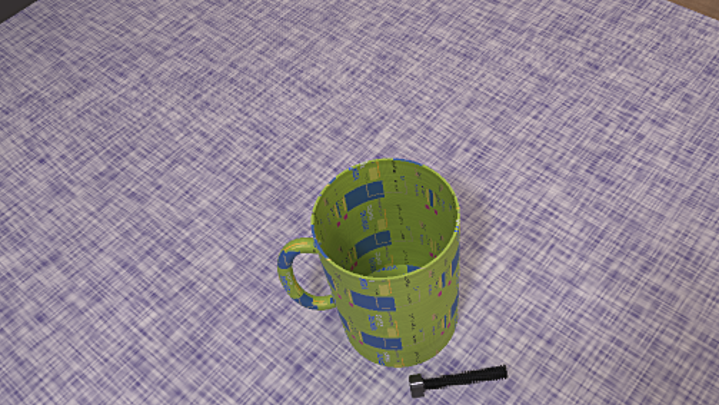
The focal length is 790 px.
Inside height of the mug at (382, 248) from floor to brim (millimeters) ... 120
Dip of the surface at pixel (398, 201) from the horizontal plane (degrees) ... 88
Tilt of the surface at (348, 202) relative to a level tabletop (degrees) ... 89
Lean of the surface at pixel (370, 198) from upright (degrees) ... 1
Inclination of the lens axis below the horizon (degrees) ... 52
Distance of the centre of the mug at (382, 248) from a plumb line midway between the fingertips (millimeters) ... 239
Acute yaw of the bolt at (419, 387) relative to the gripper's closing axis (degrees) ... 8
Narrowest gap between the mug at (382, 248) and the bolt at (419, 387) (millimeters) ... 10
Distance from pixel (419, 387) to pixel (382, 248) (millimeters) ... 106
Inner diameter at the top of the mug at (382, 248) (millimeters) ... 88
